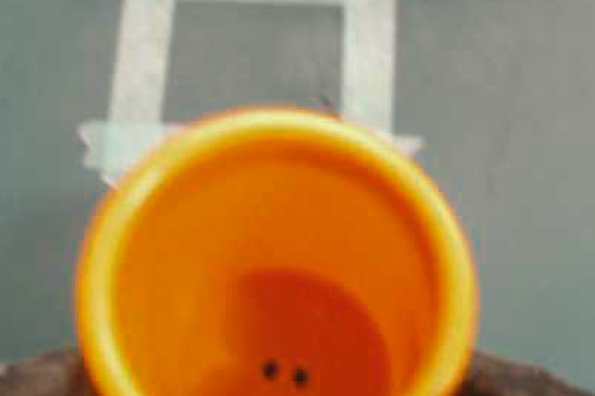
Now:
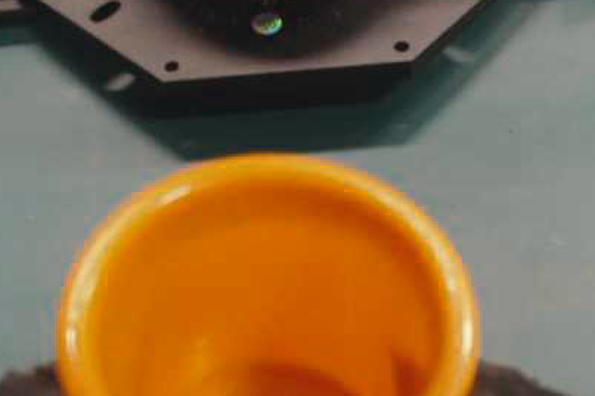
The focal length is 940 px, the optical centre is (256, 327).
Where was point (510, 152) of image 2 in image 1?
out of view
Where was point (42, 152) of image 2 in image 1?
out of view
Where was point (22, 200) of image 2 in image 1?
out of view
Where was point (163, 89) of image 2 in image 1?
out of view
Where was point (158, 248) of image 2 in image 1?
moved
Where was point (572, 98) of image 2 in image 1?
out of view
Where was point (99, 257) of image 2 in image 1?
moved
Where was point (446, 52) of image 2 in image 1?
out of view
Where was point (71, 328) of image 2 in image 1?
moved
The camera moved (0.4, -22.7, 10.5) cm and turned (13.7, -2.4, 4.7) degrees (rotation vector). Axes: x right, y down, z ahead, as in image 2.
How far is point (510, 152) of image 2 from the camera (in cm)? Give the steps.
Match in image 1: out of view, so can't triangulate
Estimated depth ≈ 31.3 cm
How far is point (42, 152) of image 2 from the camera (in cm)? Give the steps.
Match in image 1: out of view, so can't triangulate
Estimated depth ≈ 33.3 cm
